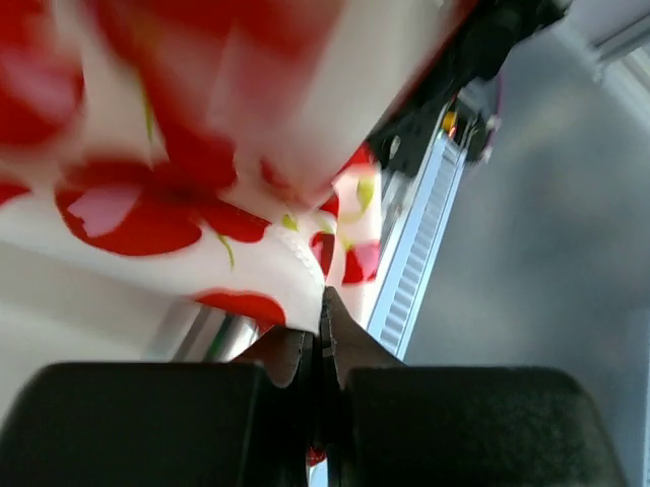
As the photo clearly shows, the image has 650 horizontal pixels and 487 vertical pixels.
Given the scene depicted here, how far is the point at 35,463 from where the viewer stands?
0.029m

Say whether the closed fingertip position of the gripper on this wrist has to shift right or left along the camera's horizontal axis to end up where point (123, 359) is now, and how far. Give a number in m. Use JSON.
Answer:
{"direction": "left", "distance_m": 0.117}

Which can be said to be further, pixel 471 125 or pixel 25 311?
pixel 471 125

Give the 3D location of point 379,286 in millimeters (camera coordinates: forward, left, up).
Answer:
(322, -43, -32)

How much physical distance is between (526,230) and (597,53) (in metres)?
0.354

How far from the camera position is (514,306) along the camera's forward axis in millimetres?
389

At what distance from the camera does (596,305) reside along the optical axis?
451mm

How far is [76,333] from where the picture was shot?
8.77 inches

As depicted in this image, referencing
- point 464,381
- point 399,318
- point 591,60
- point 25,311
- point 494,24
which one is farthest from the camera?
point 591,60

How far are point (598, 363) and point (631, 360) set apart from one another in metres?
0.065

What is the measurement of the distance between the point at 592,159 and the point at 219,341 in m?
0.533

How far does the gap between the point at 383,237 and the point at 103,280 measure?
0.209m

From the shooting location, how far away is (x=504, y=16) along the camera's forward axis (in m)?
0.249

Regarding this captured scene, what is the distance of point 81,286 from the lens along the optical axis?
9.02 inches

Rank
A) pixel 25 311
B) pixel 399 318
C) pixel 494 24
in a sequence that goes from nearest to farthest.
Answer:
pixel 25 311
pixel 494 24
pixel 399 318

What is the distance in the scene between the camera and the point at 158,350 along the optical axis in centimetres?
23.9

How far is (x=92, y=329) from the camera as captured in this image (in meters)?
0.227

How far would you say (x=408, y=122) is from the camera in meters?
0.362

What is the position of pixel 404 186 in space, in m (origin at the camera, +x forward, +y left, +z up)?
(0.358, -0.071, 0.055)

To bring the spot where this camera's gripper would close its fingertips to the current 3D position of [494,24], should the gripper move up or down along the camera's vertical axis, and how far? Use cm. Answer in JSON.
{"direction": "up", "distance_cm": 16.4}

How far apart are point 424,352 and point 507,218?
0.183 metres

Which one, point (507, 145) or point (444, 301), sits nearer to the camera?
point (444, 301)

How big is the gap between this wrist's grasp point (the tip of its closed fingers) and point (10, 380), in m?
0.180

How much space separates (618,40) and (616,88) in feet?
0.259

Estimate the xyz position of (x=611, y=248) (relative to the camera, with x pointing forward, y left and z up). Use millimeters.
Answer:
(496, -361, -1)

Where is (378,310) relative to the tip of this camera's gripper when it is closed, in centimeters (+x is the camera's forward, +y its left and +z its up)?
(16.7, -4.3, -3.2)

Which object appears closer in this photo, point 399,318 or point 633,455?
point 399,318
